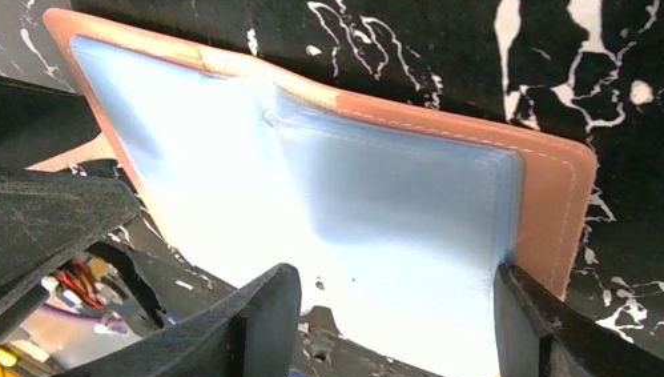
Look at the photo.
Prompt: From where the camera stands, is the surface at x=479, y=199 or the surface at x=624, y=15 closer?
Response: The surface at x=624, y=15.

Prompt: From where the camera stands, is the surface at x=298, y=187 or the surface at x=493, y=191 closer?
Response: The surface at x=493, y=191.

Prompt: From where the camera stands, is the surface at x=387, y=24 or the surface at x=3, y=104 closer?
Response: The surface at x=387, y=24.

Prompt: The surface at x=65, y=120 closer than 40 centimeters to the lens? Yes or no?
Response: Yes.

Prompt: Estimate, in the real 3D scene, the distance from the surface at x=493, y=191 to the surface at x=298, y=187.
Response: About 5.7 centimeters.

